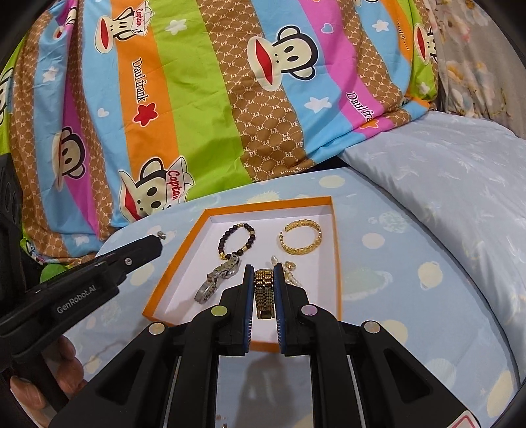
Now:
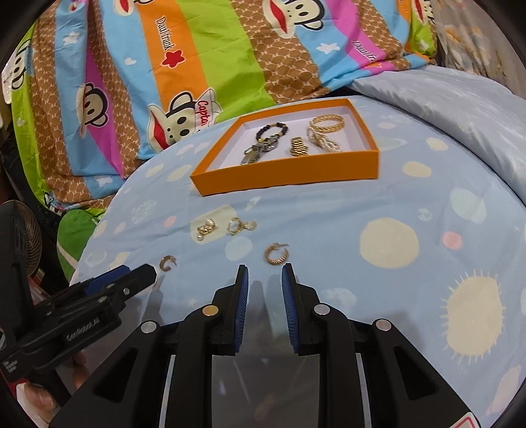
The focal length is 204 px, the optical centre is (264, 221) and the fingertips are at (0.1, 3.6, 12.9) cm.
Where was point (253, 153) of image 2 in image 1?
[208, 285]
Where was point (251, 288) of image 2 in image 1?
out of view
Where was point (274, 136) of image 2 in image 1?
[236, 253]
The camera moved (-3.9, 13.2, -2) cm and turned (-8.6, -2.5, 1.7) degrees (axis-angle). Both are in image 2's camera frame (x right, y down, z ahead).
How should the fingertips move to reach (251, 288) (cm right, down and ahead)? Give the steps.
Match in image 1: out of view, so can't triangulate
Estimated depth: about 14.0 cm
Right of the camera: about -0.9 cm
Down from the camera: about 4.8 cm
Offset = (right, down, depth) - fingertips = (-0.9, 4.8, 14.0) - (0.1, 3.6, 12.9) = (-1.0, 1.2, 1.1) cm
Between the fingers? maybe
